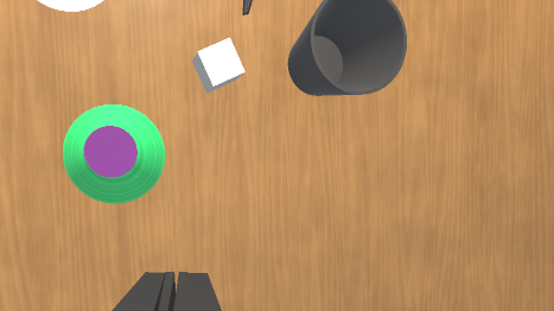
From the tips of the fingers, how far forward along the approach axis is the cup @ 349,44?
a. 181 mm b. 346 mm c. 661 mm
b

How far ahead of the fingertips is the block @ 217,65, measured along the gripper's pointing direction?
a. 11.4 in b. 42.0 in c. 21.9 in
a

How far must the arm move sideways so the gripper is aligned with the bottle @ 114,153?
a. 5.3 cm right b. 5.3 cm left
b

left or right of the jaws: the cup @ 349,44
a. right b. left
a

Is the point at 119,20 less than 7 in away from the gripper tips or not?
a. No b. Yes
a

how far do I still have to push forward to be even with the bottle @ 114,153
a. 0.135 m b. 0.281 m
a

